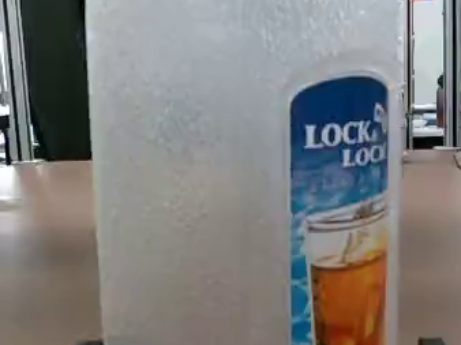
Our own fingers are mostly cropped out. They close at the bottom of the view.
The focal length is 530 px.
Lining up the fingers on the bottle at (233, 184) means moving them one centimetre left and five centimetres up.
